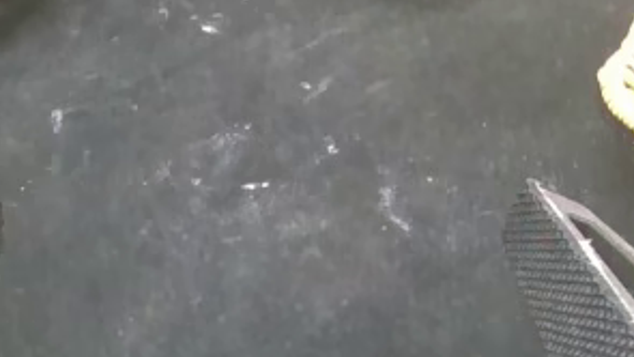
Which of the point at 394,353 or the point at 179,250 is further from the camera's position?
the point at 179,250

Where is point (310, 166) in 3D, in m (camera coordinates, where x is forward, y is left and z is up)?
(0.300, 0.004, 0.005)

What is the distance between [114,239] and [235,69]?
0.102 meters

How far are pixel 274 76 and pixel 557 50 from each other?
123 millimetres

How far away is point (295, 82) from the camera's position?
32.6cm

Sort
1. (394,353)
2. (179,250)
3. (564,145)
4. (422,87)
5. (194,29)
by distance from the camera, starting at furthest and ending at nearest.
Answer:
(194,29) → (422,87) → (564,145) → (179,250) → (394,353)

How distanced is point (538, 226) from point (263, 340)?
0.495 feet

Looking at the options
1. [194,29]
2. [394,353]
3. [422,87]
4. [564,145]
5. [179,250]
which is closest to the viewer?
[394,353]

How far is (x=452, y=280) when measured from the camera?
0.267 metres

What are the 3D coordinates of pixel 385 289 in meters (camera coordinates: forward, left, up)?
(0.266, -0.025, -0.042)

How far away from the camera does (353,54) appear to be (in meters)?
0.335

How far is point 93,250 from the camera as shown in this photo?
0.281m

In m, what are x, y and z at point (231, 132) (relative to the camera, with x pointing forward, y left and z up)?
(0.313, 0.039, 0.021)

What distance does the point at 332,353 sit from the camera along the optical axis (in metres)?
0.252

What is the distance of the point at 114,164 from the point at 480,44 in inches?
6.78

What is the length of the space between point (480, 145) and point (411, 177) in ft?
0.105

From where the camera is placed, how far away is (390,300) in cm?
26.4

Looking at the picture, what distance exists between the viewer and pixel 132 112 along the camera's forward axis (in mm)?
322

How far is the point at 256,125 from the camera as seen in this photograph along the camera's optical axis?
314 mm

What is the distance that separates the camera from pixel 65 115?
0.324 metres

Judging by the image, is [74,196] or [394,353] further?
[74,196]

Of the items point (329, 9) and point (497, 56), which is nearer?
point (497, 56)
